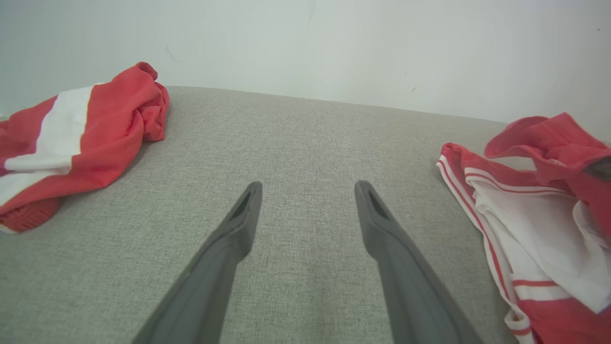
What's the distance between the point at (338, 22) and the point at (156, 255), in cm? Digits only.
53.7
How far away does the point at (141, 214) sit from the point where this was shot, in cm? Digits only.
18.2
Please report the distance between the lens and the point at (338, 22). (in cm) Digits only.
48.1
Depth-wise, the point at (156, 255) or the point at (456, 163): which comes first?
point at (156, 255)
How far into the scene is the point at (278, 79), counting from the camera, in cm? Digits only.
55.0
